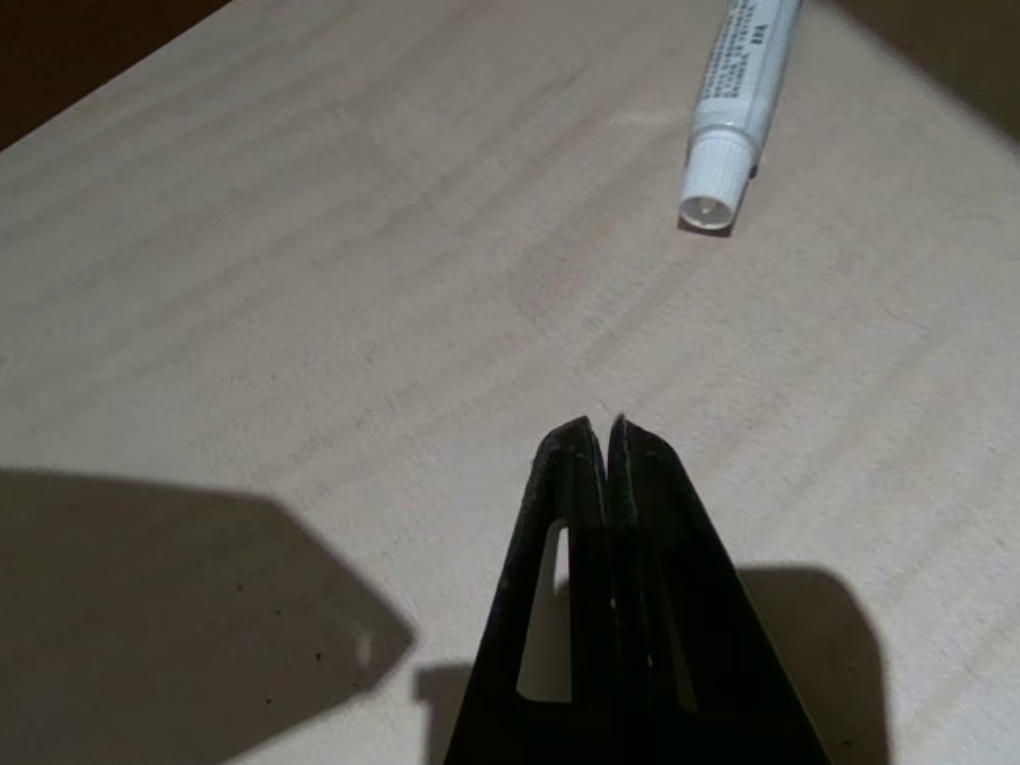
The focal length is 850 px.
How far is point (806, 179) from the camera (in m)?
0.138
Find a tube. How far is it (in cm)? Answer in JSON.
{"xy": [731, 120], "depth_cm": 13.4}
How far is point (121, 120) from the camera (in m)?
0.166
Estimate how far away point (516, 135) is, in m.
0.149
